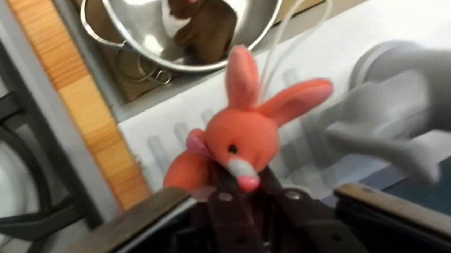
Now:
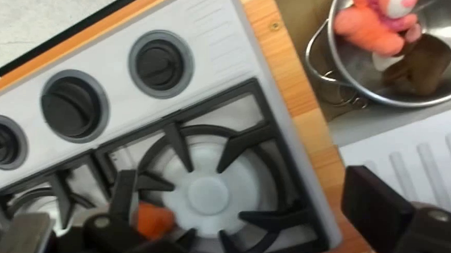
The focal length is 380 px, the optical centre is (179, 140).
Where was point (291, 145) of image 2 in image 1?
[53, 123]
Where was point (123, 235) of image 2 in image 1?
on the gripper
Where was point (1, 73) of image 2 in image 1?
out of view
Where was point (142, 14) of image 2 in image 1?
out of view
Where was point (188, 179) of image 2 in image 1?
out of view
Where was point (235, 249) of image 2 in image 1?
out of view
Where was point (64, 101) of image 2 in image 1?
out of view
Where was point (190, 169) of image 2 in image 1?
out of view
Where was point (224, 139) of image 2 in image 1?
out of view
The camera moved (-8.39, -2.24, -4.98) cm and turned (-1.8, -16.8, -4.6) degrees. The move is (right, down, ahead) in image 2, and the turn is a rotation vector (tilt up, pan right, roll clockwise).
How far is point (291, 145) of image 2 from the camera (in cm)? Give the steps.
In image 1: (53, 123)
Lens distortion: small
Corrected for the turn = (53, 123) rotated by (1.8, 16.8, 4.6) degrees = (171, 107)
Parallax in x = 171 − 291 = -120 px
Pixels from centre = 171 − 179 = -8 px
Depth = (focal length × move right − pixels from centre × move ahead) / parallax = (380 × (-8.39) − (-8) × (-4.98)) / (-120) = (-3188.2 − 39.84) / (-120) = -3228.04 / (-120) = 26.9 cm
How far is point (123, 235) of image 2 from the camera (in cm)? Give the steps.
In image 1: it moves with the camera, so can't triangulate
Depth by eye ≈ 10.6 cm
